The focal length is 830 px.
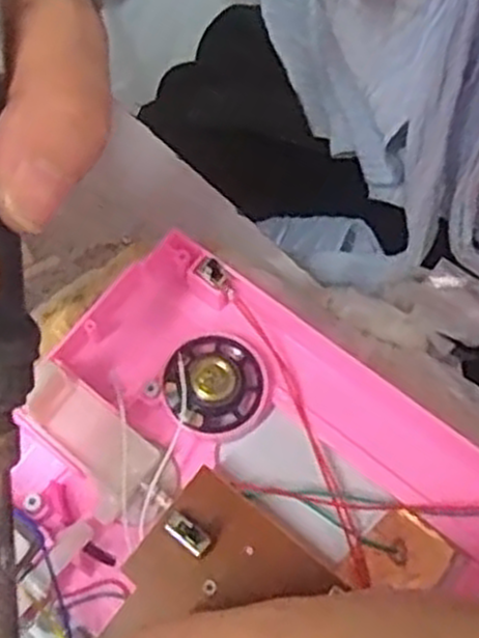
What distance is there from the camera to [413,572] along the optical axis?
9.02 inches

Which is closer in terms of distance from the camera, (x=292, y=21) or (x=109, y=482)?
(x=109, y=482)

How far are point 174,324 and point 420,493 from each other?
83 mm

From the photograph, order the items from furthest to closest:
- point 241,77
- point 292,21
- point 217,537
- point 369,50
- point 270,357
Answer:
1. point 241,77
2. point 292,21
3. point 369,50
4. point 270,357
5. point 217,537

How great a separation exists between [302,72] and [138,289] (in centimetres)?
16.8

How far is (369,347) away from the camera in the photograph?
9.80 inches

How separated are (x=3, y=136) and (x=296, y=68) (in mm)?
245

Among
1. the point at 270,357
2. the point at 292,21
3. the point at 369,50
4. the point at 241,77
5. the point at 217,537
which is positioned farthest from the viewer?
the point at 241,77

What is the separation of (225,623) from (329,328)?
10.2cm

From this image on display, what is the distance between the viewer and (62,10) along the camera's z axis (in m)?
0.17

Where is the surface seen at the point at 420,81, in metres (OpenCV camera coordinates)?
(0.056, -0.075, 0.260)

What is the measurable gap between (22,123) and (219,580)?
0.13 meters

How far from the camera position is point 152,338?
25.2cm

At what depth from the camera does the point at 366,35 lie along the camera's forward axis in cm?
28.2

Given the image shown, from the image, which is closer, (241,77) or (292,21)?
(292,21)

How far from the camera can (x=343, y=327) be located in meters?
0.25

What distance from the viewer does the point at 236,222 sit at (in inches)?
12.22

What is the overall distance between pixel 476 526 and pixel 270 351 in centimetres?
7.1

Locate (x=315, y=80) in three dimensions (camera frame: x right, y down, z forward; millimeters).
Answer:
(34, -106, 363)

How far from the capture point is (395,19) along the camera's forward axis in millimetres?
265

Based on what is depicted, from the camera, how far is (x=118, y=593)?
22.5 centimetres

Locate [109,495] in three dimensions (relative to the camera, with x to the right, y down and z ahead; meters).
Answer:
(-0.036, 0.048, 0.230)

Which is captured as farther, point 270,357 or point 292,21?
point 292,21
